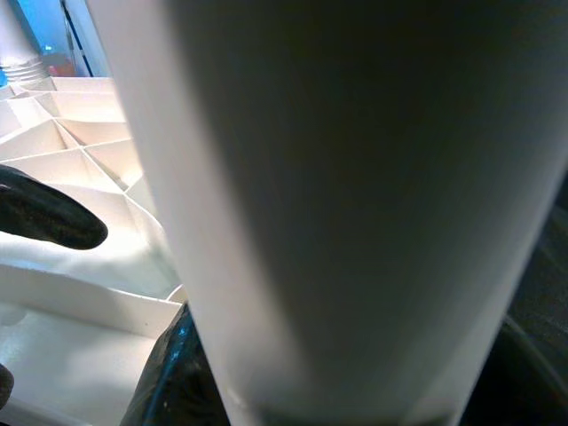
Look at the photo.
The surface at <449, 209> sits 48 millimetres from the camera.
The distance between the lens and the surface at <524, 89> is 43 millimetres.
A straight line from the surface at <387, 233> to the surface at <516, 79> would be 24 millimetres long.
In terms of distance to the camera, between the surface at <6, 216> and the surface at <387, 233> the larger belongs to the surface at <6, 216>.
